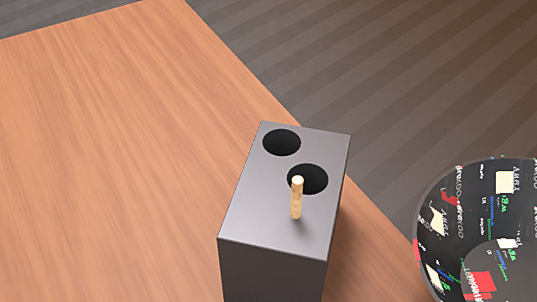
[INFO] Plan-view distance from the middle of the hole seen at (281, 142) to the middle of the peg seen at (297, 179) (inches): 2.2
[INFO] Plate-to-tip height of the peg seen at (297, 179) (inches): 1.1
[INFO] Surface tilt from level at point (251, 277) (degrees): 90
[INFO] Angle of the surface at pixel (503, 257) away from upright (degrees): 90
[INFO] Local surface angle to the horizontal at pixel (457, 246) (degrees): 46
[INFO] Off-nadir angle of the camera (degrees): 44
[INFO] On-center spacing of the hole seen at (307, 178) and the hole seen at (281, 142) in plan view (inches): 1.3
